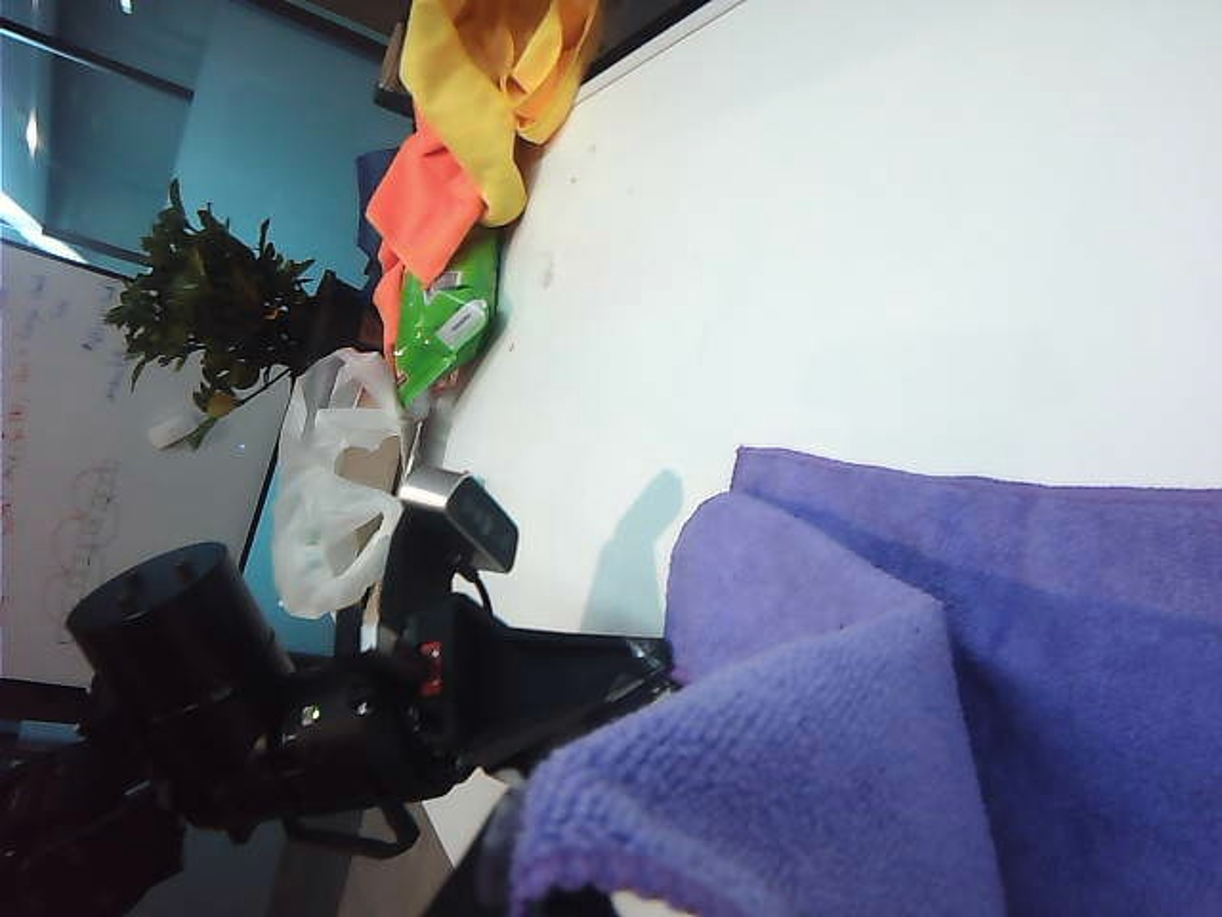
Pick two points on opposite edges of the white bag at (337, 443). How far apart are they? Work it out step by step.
Actual span ≈ 23.6 cm
Opposite edges: (334, 611), (340, 351)
Span in the image = √((340 - 334)² + (611 - 351)²) = 260 px
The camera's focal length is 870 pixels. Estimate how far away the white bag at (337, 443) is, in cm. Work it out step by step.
Depth = focal length × actual span / span in the image = 870 × 23.6 / 260 = 79.0 cm
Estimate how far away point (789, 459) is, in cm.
34.7
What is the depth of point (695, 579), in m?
0.363
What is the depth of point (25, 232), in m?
2.742
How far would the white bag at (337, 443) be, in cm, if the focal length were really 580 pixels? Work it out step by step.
Depth = focal length × actual span / span in the image = 580 × 23.6 / 260 = 52.6 cm
